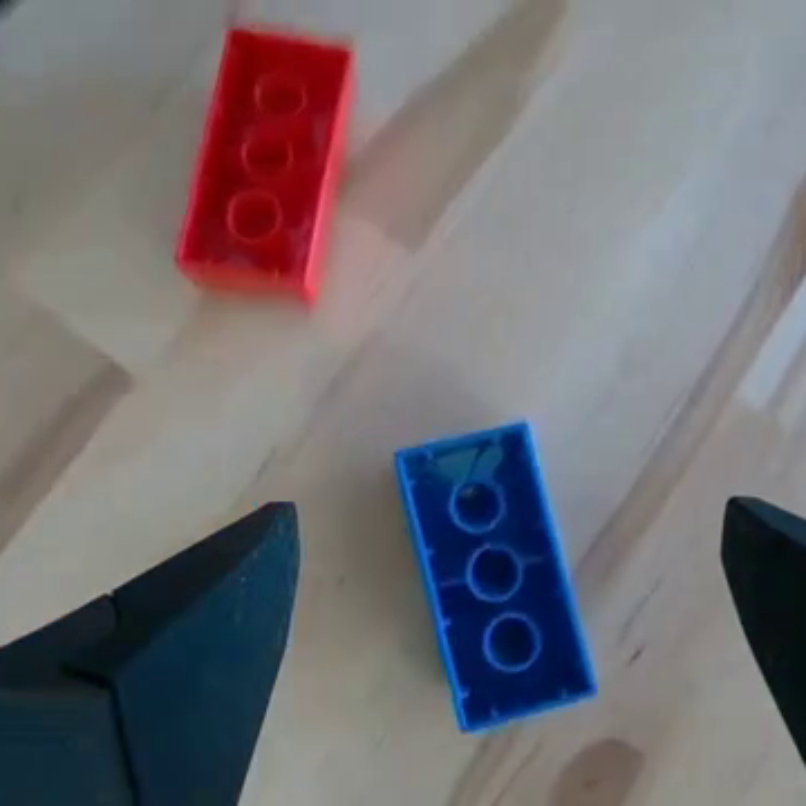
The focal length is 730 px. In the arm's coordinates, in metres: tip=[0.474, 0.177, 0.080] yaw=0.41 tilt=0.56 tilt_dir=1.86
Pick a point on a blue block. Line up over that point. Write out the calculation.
Blue block: pixel (493, 574)
Going straight down, the gripper lands at: (478, 537)
Offset right in the picture ~ 0.004 m
Offset up in the picture ~ -0.008 m
Picture right, in the arm's axes = (cos(yaw), sin(yaw)) = (cos(0.41), sin(0.41)) = (0.917, 0.399)
Picture up, in the arm's axes = (-sin(yaw), cos(yaw)) = (-0.399, 0.917)
Move = offset right * picture right + offset up * picture up = 0.004 * (0.917, 0.399) + (-0.008) * (-0.399, 0.917) = (0.007, -0.006) m
New position = tip + move = (0.474, 0.177) + (0.007, -0.006) = (0.481, 0.171) m
Distance to move = sqrt(0.007**2 + (-0.006)**2) = 0.009 m
Lined up already (within 0.02 m)? 0.009 < 0.02, so yes
